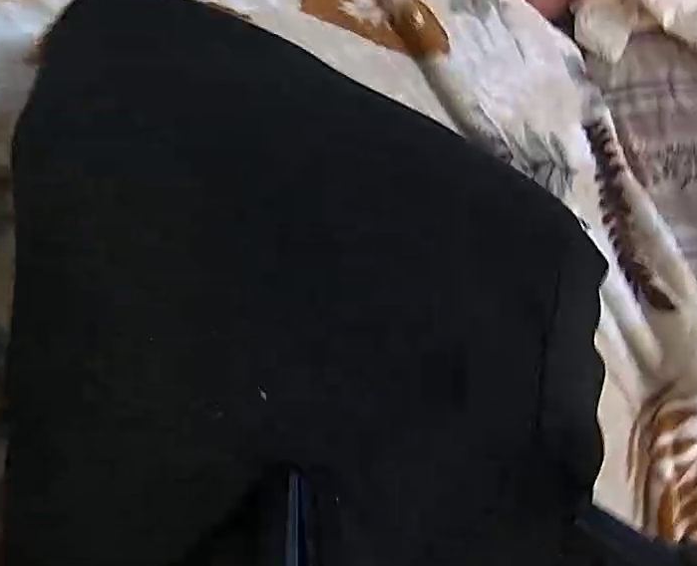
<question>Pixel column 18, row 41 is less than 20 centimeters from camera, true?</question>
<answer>yes</answer>
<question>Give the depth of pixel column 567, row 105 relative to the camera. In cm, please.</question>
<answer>42 centimeters</answer>
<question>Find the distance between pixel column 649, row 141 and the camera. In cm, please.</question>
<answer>58 centimeters</answer>
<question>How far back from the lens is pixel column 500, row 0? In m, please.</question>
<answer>0.43 meters</answer>
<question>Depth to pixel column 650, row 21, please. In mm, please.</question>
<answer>595 millimeters</answer>
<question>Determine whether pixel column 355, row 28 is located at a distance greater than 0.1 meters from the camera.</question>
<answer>yes</answer>
